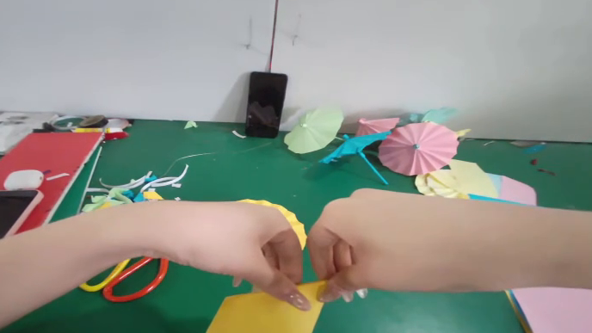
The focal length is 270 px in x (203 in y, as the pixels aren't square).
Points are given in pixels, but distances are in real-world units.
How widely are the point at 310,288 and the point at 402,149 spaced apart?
0.467 meters

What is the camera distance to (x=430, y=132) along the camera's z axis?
0.570 meters

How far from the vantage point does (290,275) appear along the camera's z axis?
162mm

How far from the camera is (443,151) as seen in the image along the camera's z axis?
556 mm

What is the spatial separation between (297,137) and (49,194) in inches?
18.08

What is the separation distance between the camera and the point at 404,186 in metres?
0.541

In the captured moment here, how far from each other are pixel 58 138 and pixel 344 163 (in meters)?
0.599

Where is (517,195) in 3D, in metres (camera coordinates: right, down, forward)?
(0.392, 0.077, 0.554)

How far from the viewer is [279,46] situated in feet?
1.815

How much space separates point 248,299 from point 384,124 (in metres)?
0.528

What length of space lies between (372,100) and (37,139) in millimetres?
723

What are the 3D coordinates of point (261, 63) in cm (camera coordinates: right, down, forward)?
(-7.1, -25.1, 57.3)

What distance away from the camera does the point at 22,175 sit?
377 mm

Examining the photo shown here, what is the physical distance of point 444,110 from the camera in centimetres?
60.7

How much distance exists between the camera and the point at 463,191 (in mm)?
542

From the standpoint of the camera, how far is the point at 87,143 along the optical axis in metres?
0.512

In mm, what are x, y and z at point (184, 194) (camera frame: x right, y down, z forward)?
(-189, 62, 438)
